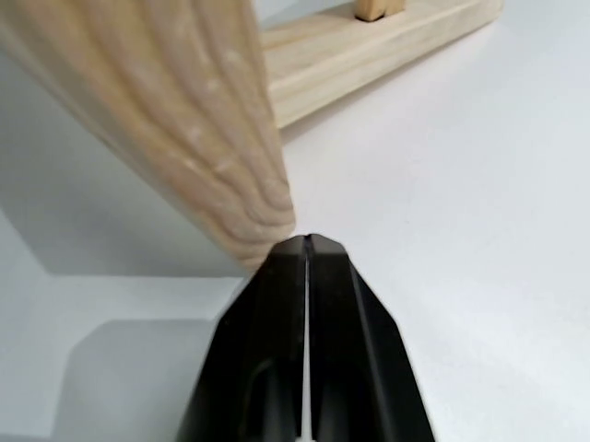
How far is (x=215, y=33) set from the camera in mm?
54

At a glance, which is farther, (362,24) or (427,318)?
(362,24)

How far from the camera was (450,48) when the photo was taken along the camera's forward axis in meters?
0.18

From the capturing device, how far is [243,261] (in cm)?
10.0

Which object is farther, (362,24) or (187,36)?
(362,24)

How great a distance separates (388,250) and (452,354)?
0.132ft

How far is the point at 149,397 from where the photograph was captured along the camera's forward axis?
0.08 m

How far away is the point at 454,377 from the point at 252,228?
0.257ft

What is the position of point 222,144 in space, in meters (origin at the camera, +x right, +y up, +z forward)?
(-0.018, 0.021, 0.066)

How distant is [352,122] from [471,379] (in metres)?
0.12

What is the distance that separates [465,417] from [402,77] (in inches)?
6.49

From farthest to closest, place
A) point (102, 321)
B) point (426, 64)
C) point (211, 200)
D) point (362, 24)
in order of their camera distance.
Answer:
1. point (426, 64)
2. point (362, 24)
3. point (102, 321)
4. point (211, 200)

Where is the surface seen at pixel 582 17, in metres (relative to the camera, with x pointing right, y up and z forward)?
(0.222, 0.170, 0.208)

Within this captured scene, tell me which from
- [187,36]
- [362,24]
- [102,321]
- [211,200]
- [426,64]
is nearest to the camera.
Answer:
[187,36]

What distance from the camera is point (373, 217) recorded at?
0.12m

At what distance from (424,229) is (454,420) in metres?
0.07

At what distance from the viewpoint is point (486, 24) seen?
191 mm

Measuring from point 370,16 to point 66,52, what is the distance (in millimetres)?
136

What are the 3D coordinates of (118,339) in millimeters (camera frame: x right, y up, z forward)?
(-58, -34, 89)

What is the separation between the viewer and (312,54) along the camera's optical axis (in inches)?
4.69

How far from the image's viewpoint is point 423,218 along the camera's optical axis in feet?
0.38

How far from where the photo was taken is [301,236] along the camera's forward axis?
9.5 cm

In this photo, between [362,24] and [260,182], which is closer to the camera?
[260,182]
